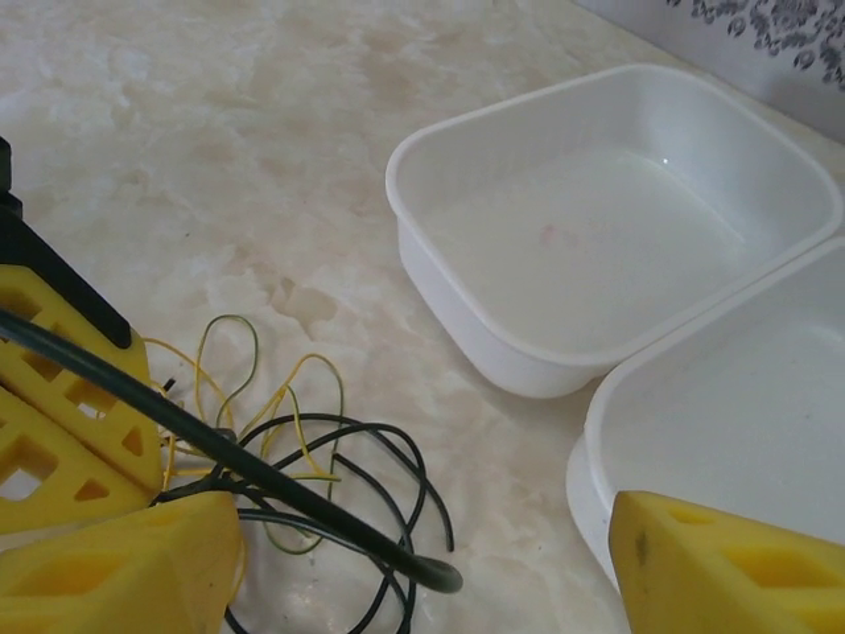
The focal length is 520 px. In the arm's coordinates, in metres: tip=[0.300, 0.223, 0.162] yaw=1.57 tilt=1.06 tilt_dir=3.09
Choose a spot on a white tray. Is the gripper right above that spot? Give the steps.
White tray: at (578, 214)
Going straight down, the gripper lands at: (392, 609)
Offset right in the image ≈ 0.118 m
Offset up in the image ≈ 0.232 m
Image right, in the arm's axes = (cos(yaw), sin(yaw)) = (cos(1.57), sin(1.57)) = (0.001, 1.000)
Image up, in the arm's axes = (-sin(yaw), cos(yaw)) = (-1.000, 0.001)
Move = offset right · image right + offset up · image up = 0.118 · (0.001, 1.000) + 0.232 · (-1.000, 0.001) = (-0.232, 0.118) m
Goal = tip + move = (0.300, 0.223) + (-0.232, 0.118) = (0.068, 0.341) m
Distance to move = √((-0.232)² + 0.118²) = 0.260 m
Lined up (within 0.02 m)? 0.260 ≥ 0.02, so no
